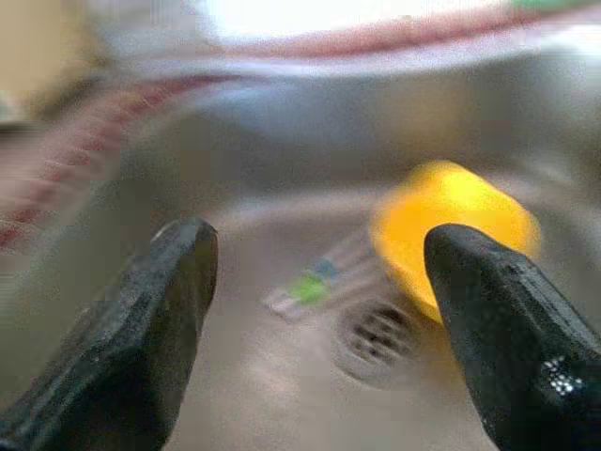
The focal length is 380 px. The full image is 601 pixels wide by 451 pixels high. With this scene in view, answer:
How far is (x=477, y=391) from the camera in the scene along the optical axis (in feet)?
0.245

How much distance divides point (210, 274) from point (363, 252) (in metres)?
0.264

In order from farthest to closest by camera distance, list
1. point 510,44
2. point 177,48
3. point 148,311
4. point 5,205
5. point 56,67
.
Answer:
point 177,48
point 56,67
point 510,44
point 5,205
point 148,311

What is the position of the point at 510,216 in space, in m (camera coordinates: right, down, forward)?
(0.154, -0.002, 0.269)

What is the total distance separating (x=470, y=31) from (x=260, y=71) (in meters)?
0.172

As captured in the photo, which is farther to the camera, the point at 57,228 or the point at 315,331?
the point at 315,331

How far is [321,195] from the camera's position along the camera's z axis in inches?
14.66

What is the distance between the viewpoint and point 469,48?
278 millimetres

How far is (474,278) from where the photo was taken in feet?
0.250

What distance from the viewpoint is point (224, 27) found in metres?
0.371

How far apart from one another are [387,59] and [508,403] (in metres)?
0.281

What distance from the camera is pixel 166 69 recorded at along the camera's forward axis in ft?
1.183

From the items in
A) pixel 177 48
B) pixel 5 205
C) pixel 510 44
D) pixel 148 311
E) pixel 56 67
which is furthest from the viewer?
pixel 177 48

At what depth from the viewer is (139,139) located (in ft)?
1.010

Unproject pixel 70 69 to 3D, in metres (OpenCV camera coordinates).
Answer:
(-0.202, -0.134, 0.334)

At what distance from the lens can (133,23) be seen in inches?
14.95

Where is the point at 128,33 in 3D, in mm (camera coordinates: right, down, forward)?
(-175, -193, 387)

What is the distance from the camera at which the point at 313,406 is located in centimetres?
26.6

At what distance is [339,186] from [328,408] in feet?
0.638

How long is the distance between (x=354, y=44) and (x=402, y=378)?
271 millimetres

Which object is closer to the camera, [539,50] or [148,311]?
[148,311]

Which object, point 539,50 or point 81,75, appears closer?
point 539,50

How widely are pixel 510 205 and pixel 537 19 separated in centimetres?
14.4
